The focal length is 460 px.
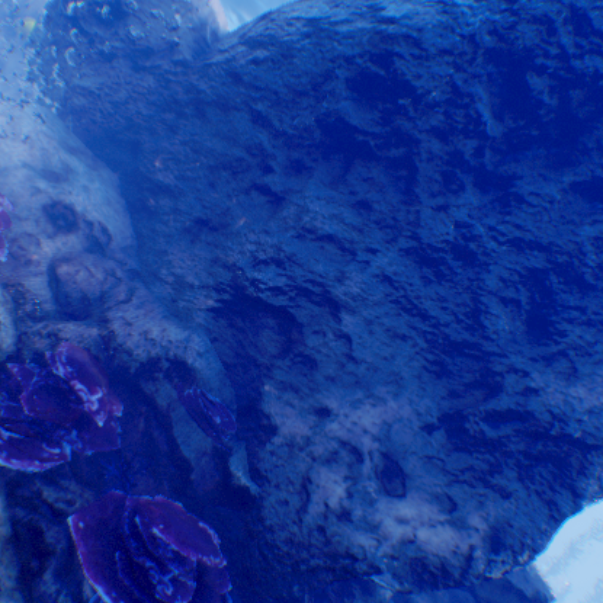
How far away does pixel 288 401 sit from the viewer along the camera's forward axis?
630cm

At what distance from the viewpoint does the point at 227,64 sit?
706 cm

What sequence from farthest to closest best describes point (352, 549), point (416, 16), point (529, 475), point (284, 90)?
point (284, 90) → point (416, 16) → point (529, 475) → point (352, 549)

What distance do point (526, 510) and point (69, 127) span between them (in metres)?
8.99

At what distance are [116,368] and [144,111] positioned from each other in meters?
4.21

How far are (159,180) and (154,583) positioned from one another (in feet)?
18.8

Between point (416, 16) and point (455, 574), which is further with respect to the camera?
point (416, 16)

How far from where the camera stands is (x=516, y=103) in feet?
20.8

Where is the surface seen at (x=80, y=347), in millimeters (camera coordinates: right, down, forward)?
(-2617, 548, 5321)

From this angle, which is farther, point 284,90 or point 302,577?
point 284,90

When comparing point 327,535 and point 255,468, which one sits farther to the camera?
point 255,468

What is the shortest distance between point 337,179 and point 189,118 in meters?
2.61

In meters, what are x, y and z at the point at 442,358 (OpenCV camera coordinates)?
(1.93, 0.79, 6.59)

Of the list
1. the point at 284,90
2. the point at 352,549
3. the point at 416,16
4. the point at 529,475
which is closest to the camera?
the point at 352,549

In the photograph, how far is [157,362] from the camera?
6.27m

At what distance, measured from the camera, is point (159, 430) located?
6115 mm

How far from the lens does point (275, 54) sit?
678 cm

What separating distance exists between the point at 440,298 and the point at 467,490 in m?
2.49

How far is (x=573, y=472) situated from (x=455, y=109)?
4810 mm

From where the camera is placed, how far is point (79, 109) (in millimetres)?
7620

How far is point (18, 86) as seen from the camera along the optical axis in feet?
35.1

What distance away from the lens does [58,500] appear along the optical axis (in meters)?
4.59

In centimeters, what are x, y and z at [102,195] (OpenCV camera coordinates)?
(-335, -177, 757)
